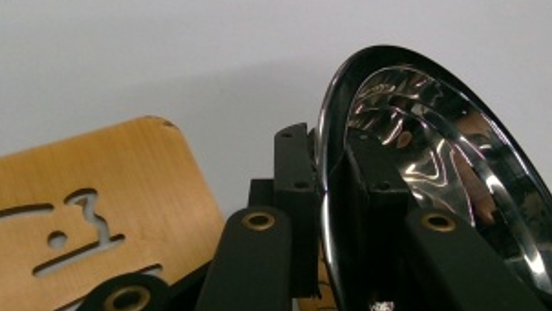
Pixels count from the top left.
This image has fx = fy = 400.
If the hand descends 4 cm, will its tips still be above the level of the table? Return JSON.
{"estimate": true}
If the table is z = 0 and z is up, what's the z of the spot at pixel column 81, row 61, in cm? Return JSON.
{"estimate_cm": 0}
